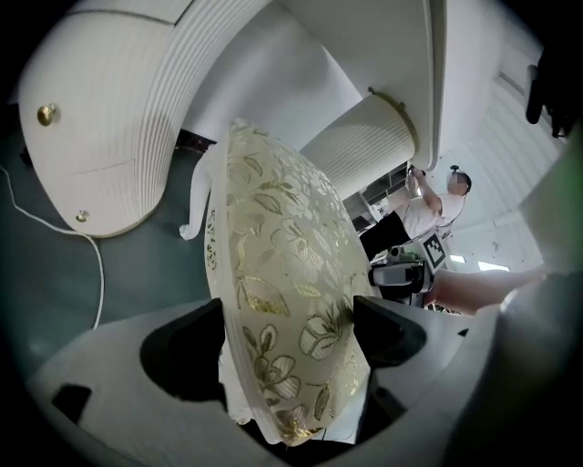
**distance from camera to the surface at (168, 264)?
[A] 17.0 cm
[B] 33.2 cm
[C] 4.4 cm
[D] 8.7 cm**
B

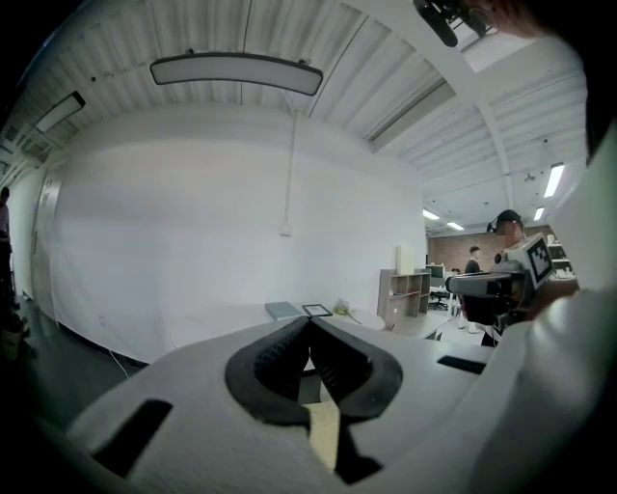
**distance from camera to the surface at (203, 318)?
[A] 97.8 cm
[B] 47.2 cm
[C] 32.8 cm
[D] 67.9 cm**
D

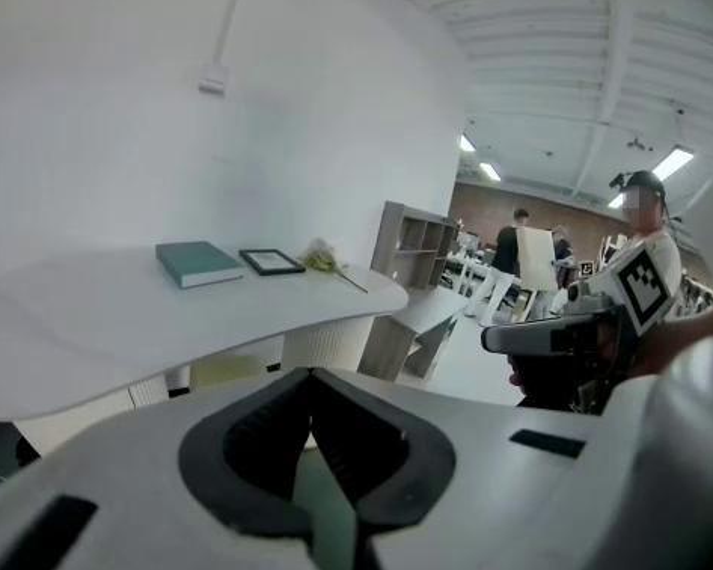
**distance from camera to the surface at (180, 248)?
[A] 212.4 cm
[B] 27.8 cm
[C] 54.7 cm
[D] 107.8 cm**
C

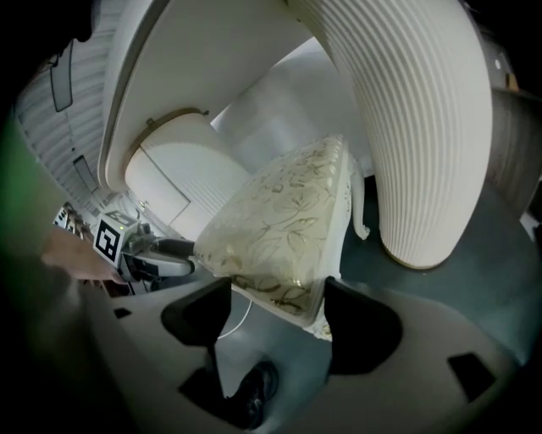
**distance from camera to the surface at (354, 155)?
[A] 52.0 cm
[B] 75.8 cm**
A

